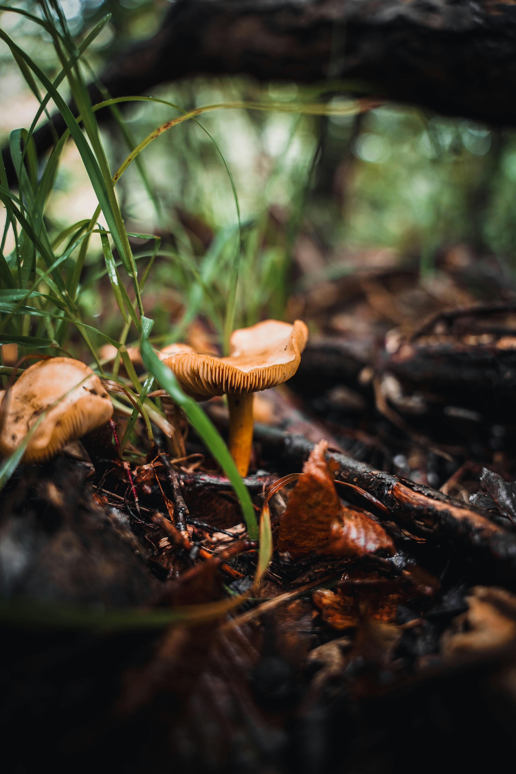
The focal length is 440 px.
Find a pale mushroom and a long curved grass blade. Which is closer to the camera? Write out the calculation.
Pale mushroom: pixel (242, 374), depth ≈ 13.2 cm
Long curved grass blade: pixel (264, 543), depth ≈ 10.7 cm
Depths: 10.7 < 13.2
Answer: long curved grass blade
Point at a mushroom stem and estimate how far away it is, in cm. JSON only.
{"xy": [241, 429], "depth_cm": 15.9}
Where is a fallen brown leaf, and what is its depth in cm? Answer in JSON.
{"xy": [326, 518], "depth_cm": 11.7}
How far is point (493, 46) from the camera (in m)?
0.214
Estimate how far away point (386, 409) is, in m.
0.202
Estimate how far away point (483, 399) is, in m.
0.185
